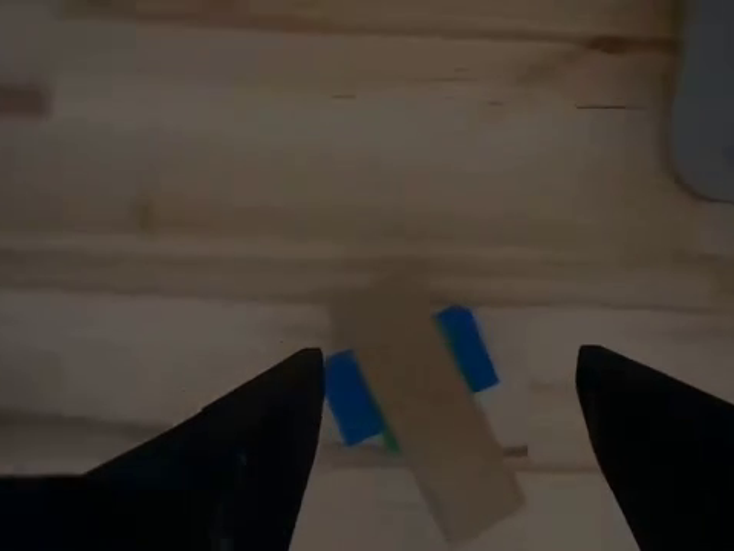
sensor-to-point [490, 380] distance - 17.5 cm
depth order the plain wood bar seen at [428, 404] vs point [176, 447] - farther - the plain wood bar seen at [428, 404]
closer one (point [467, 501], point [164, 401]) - point [467, 501]
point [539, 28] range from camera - 20.6 cm
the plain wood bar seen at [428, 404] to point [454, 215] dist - 9.4 cm
